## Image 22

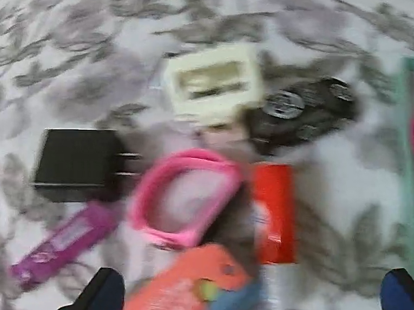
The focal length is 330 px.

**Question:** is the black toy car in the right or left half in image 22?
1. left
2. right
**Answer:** 2.

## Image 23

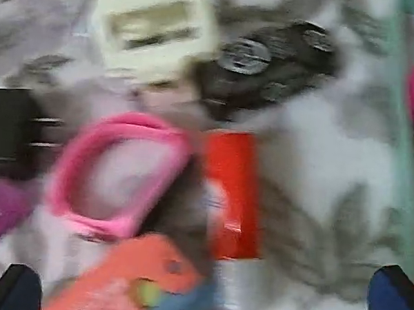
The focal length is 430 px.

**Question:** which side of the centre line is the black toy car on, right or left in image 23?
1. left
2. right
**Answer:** 2.

